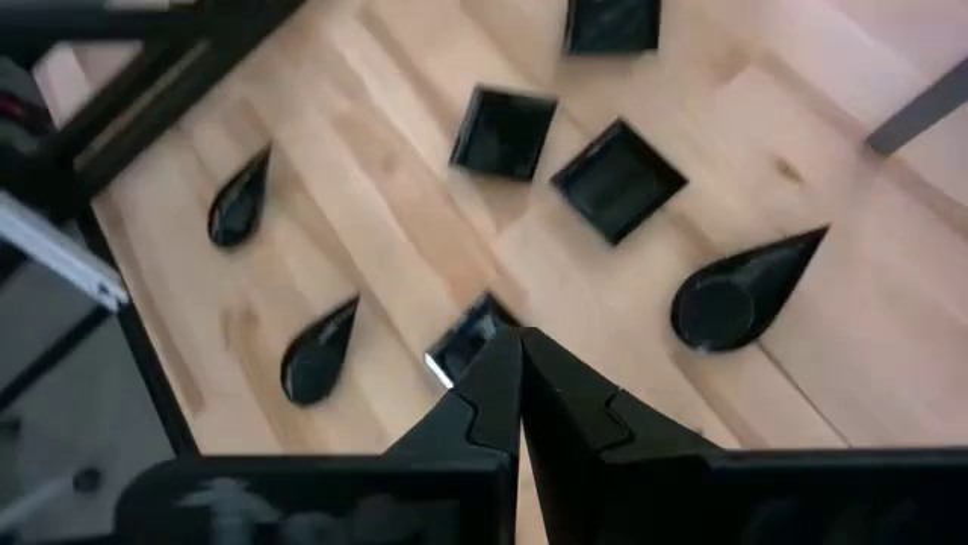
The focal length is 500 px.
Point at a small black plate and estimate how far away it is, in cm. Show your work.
Pixel: (613, 24)
Edge pixels: (566, 27), (658, 27)
Size in pixels = 658 - 566 = 92 px
Physical size ~ 6.2 cm
Distance from the camera = focal length * physical size / size in pixels = 500 * 6.2 / 92 = 33.7 cm
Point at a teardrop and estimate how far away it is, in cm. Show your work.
Pixel: (734, 294)
Edge pixels: (740, 252), (767, 327)
Size in pixels = sqrt((767 - 740)**2 + (327 - 252)**2) = 80 px
Physical size ~ 4.4 cm
Distance from the camera = focal length * physical size / size in pixels = 500 * 4.4 / 80 = 27.5 cm
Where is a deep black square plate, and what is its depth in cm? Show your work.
Pixel: (616, 182)
Edge pixels: (583, 213), (653, 150)
Size in pixels = sqrt((653 - 583)**2 + (213 - 150)**2) = 94 px
Physical size ~ 5.8 cm
Distance from the camera = focal length * physical size / size in pixels = 500 * 5.8 / 94 = 30.9 cm
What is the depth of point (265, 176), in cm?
39.5
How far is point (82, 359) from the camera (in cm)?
149.8
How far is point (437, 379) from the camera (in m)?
0.334
